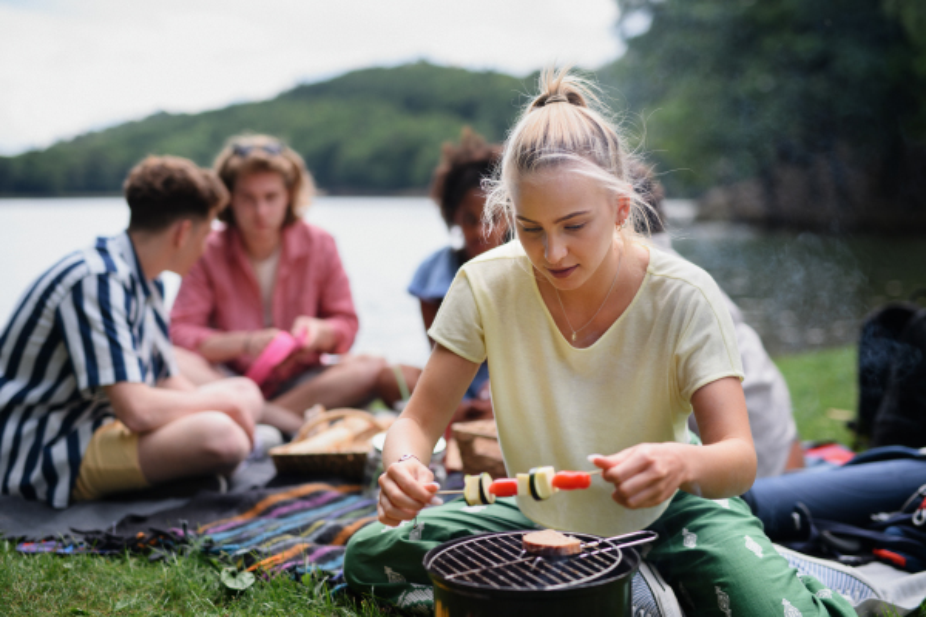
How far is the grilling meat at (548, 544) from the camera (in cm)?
170.7
